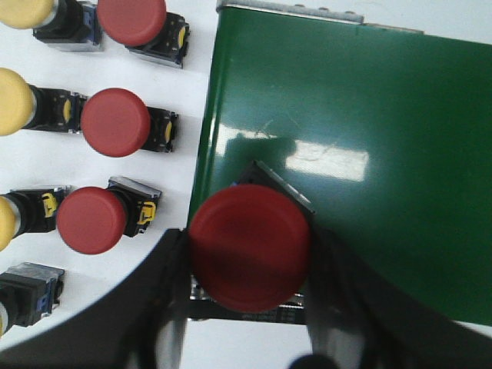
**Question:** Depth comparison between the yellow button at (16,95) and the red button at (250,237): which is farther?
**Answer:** The yellow button.

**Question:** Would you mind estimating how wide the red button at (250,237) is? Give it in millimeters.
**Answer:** 37 mm.

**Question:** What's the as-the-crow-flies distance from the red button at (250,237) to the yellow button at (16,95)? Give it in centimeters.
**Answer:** 17.2 cm.

